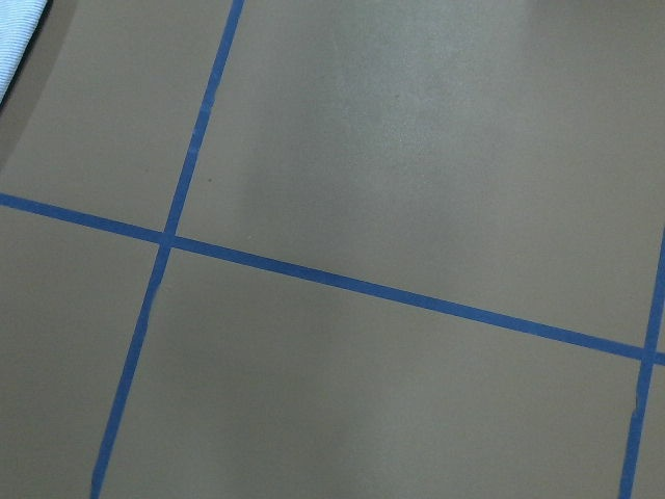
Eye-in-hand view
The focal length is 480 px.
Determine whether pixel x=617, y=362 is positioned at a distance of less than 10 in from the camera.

no

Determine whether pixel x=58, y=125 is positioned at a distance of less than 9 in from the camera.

no

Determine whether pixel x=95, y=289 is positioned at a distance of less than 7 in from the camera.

no

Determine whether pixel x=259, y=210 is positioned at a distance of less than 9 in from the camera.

no

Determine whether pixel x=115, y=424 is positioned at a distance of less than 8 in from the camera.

no

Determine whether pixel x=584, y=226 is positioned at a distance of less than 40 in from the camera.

yes

